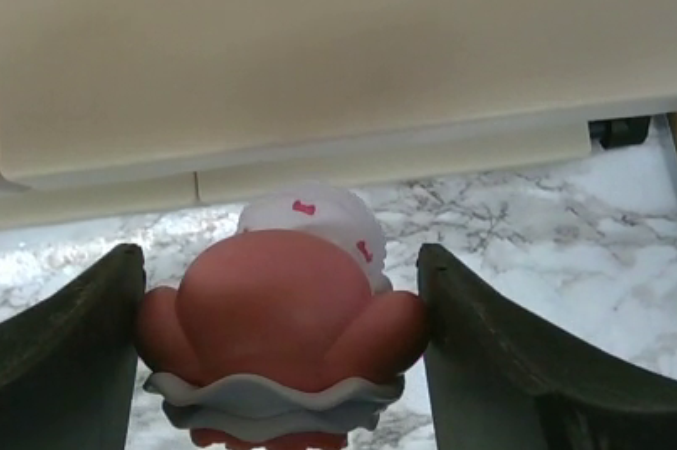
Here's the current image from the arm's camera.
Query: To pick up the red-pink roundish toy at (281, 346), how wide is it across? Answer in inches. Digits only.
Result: 1.8
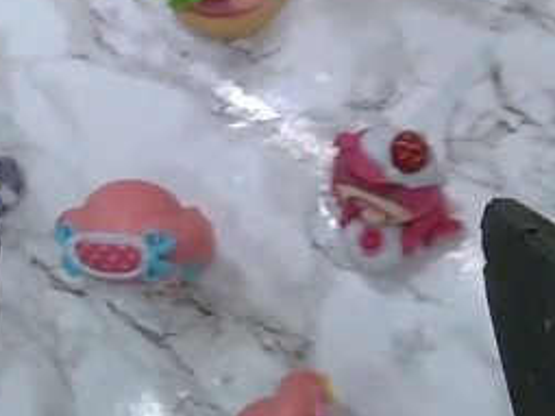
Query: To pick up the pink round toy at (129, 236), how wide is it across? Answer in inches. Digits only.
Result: 1.4
